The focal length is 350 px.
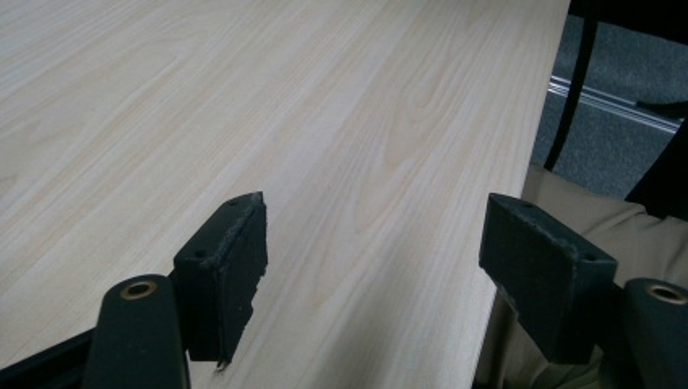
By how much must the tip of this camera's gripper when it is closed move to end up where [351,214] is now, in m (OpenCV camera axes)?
(-0.006, 0.004, 0.062)

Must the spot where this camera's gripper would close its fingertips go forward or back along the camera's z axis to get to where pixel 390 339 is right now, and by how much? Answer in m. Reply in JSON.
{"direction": "forward", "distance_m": 0.031}

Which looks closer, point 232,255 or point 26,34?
point 232,255

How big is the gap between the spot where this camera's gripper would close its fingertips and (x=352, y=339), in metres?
0.061

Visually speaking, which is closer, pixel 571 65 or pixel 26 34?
pixel 26 34

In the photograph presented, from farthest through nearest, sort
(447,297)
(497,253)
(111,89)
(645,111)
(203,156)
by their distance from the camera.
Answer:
(645,111) → (111,89) → (203,156) → (447,297) → (497,253)

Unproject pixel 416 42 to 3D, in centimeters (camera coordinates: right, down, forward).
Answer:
(5.3, -10.9, 25.2)

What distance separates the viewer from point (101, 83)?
21.6 centimetres

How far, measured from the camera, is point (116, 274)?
0.503 ft

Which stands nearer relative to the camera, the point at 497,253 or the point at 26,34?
the point at 497,253

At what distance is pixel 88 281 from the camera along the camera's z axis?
151mm

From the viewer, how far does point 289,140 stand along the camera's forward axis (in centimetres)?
19.9

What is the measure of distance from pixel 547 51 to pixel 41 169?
328mm

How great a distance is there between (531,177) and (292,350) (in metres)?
0.222

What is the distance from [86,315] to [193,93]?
0.439 feet

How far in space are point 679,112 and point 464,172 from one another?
1386 mm

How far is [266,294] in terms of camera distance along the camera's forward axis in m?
0.152

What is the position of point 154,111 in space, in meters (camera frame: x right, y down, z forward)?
(-0.111, -0.049, 0.206)

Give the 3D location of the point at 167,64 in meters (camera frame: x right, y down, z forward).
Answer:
(-0.114, -0.085, 0.228)

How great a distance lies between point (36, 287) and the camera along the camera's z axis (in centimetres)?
14.9

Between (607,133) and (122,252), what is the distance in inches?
51.77

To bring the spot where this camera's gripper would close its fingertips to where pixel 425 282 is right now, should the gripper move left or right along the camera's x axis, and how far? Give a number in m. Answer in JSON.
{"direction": "right", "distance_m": 0.027}

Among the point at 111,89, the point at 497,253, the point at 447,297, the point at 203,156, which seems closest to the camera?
the point at 497,253

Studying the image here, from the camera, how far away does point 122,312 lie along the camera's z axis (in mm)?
60

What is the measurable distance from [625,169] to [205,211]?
121.9 cm

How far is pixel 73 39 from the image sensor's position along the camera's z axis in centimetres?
23.7

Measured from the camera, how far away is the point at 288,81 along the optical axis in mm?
224
